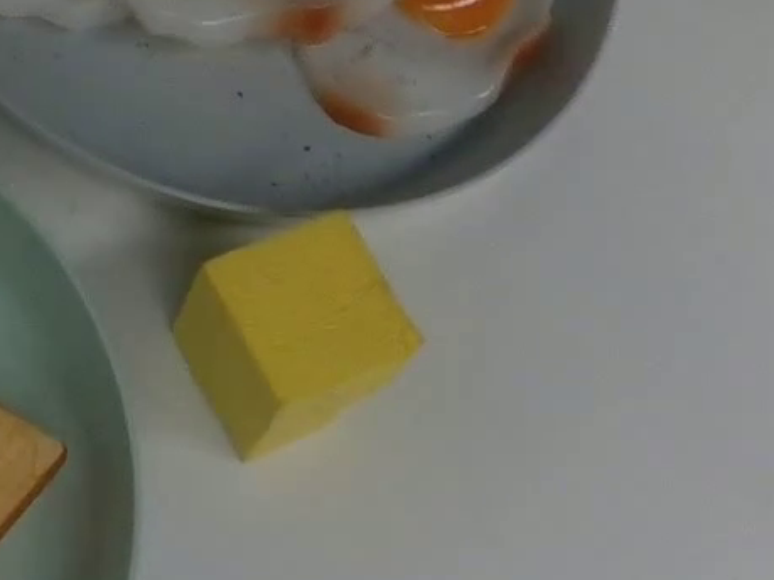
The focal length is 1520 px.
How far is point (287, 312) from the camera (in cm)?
30.5
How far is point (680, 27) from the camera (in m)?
0.41
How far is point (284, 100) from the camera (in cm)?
36.1
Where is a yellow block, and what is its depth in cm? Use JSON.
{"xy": [297, 331], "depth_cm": 30.4}
